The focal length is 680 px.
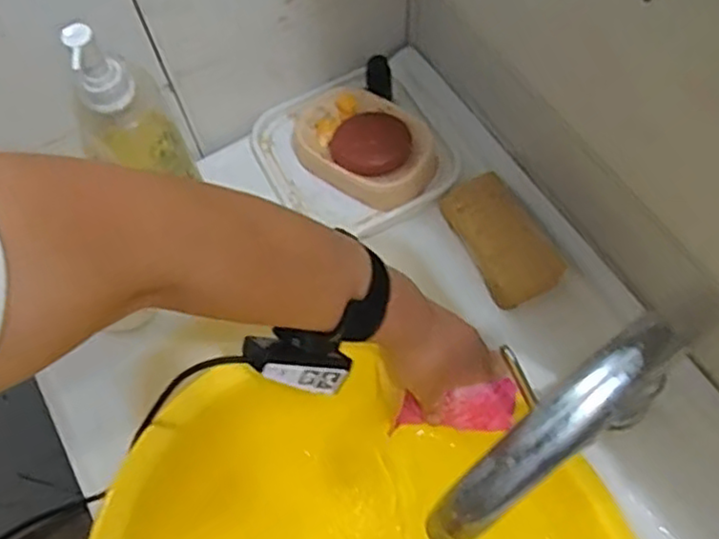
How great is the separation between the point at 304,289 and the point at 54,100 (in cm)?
30.2

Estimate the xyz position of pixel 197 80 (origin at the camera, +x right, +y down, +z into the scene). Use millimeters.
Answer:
(-145, -170, 606)

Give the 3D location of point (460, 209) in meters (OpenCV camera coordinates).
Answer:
(0.088, -0.052, 0.592)

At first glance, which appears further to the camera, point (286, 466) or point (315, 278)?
point (286, 466)

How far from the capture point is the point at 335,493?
0.57 meters

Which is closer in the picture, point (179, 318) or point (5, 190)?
point (5, 190)

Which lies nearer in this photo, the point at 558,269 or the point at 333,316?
the point at 333,316

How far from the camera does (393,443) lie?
0.60 meters

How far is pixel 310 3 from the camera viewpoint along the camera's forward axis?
1.983 ft

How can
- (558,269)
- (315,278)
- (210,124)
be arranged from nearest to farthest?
(315,278) → (558,269) → (210,124)

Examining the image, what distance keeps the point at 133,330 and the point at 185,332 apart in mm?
45

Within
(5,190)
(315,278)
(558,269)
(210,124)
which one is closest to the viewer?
(5,190)

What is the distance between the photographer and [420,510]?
57.8 cm

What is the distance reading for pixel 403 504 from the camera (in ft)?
1.91

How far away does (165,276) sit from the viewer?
0.952 feet

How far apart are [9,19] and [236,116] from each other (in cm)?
22.9

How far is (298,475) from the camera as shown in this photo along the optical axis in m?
0.57

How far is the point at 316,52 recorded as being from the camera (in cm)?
65.7

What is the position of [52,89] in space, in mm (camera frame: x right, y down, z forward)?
(-242, -143, 532)

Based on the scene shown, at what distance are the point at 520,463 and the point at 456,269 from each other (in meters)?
0.40

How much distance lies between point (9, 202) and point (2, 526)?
1.12 metres

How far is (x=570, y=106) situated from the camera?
0.64 meters

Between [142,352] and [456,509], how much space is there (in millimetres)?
404
